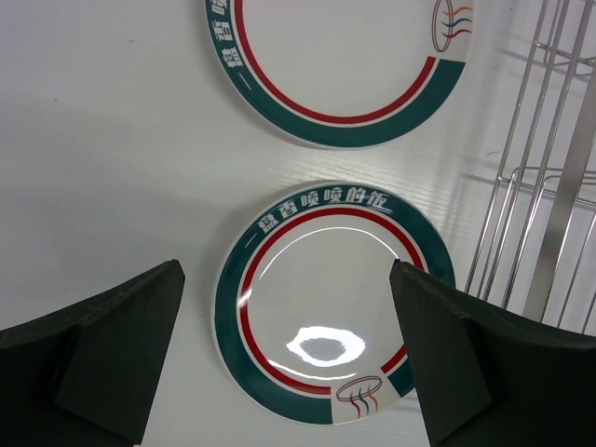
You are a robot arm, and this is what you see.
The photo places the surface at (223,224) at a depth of 11.0 in.
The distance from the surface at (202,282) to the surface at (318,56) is 7.6 in.
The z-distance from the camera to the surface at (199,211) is 10.8 in.
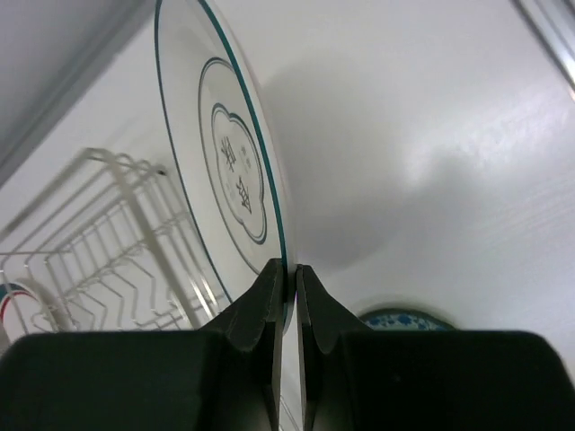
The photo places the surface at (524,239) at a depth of 11.8 in.
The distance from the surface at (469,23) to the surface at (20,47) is 20.6 in.
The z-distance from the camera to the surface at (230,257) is 9.3 in.
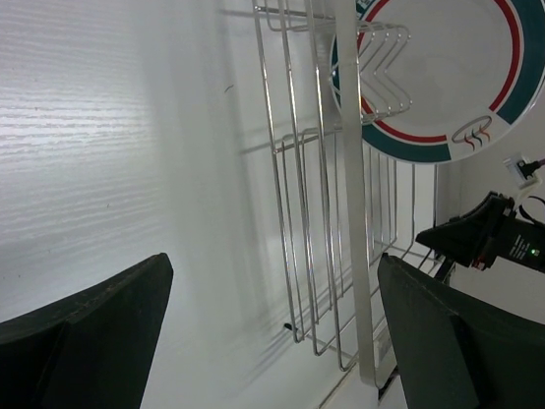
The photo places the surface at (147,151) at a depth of 9.9 in.
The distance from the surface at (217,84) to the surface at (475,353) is 10.6 in.
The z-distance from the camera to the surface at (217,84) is 11.7 in.
